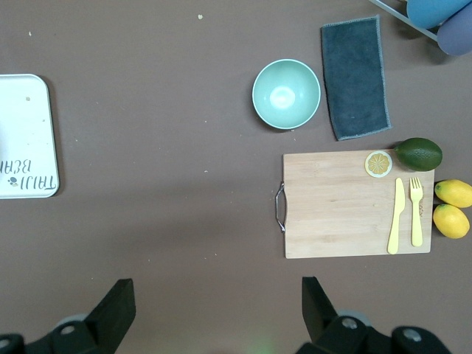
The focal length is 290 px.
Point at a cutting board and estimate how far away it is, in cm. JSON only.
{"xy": [340, 206], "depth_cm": 63.1}
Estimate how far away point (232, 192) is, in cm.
63.5
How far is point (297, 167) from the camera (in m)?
0.62
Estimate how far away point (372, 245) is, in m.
0.64
